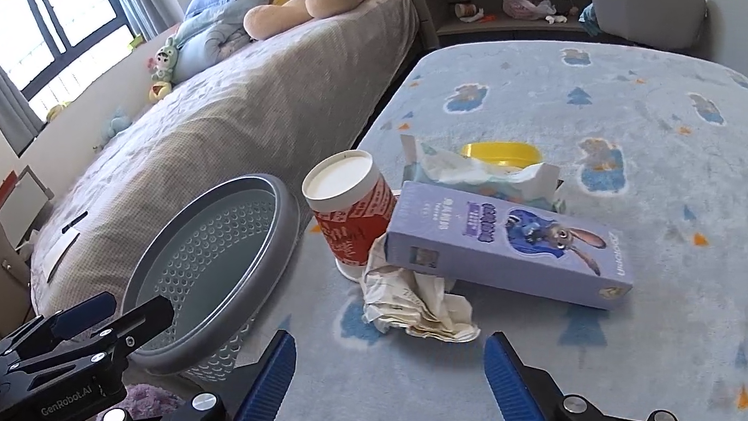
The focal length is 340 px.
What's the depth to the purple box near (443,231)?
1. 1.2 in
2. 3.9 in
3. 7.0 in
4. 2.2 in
3
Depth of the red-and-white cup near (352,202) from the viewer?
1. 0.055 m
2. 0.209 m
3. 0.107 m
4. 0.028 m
2
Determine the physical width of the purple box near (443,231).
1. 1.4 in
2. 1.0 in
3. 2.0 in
3
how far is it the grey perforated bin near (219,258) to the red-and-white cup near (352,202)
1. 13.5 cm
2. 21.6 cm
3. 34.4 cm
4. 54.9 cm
3
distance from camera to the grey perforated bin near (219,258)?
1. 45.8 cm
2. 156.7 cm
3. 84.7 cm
1
